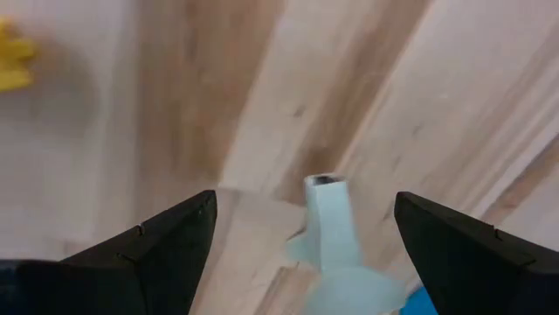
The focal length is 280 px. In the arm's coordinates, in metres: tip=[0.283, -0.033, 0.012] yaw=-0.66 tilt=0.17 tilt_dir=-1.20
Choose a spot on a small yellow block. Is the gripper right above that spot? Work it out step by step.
Small yellow block: at (16, 48)
Spot straight below the gripper: (307, 209)
Gap right in the picture ≈ -0.085 m
Gap up in the picture ≈ 0.058 m
Picture right, in the arm's axes = (cos(yaw), sin(yaw)) = (cos(-0.66), sin(-0.66)) = (0.790, -0.613)
Picture up, in the arm's axes = (-sin(yaw), cos(yaw)) = (0.613, 0.790)
Move = gap right × picture right + gap up × picture up = -0.085 × (0.790, -0.613) + 0.058 × (0.613, 0.790) = (-0.032, 0.098) m
New position = tip + move = (0.283, -0.033) + (-0.032, 0.098) = (0.251, 0.065) m
Length of the move = √((-0.032)² + 0.098²) = 0.103 m
Lined up (within 0.02 m)? 0.103 ≥ 0.02, so no
